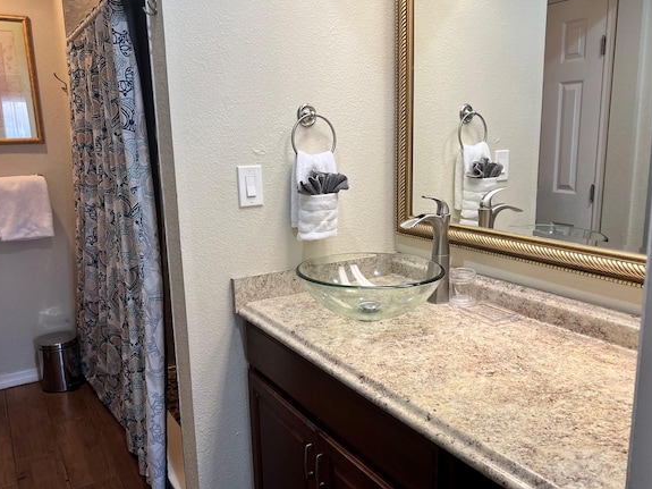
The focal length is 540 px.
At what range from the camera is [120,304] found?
212cm

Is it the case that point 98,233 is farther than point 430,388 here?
Yes

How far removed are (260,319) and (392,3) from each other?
1068mm

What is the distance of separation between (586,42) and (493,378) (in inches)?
33.8

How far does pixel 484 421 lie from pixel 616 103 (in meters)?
0.83

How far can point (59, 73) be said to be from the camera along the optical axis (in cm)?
286

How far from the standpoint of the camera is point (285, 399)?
144cm

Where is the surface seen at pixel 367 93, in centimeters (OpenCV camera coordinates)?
(13, -48, 172)

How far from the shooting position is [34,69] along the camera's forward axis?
110 inches

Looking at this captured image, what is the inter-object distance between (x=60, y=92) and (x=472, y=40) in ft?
7.34

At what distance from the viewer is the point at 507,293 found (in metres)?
1.47

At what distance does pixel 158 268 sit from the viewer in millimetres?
1816

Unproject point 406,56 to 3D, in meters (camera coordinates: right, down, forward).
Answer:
(0.25, -0.59, 1.71)

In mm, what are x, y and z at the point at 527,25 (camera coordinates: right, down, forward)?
(549, -595, 1476)

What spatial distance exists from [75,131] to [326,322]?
170cm

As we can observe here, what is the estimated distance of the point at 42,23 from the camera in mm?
2798

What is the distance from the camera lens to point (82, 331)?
2.90 metres

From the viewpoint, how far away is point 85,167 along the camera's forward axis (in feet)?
7.91

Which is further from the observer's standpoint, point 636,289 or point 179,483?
point 179,483

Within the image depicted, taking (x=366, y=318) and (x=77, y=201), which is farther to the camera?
(x=77, y=201)

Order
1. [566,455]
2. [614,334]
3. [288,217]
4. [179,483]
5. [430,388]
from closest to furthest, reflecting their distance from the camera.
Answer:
[566,455], [430,388], [614,334], [288,217], [179,483]

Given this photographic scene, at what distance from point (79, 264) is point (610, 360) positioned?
2429 mm

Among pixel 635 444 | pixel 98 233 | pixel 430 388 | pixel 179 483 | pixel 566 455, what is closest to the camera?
pixel 635 444
